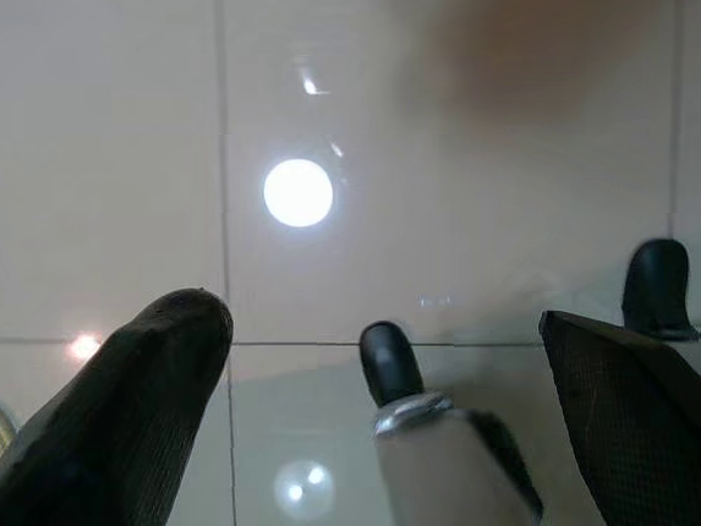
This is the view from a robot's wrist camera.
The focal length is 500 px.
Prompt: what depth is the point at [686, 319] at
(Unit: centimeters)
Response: 60.4

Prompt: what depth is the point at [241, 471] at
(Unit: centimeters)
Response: 67.7

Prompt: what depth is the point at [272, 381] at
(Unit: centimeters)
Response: 66.8

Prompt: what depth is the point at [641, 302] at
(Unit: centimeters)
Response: 60.9

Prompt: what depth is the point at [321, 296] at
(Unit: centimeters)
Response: 65.8

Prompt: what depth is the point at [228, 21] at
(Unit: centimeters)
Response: 64.9

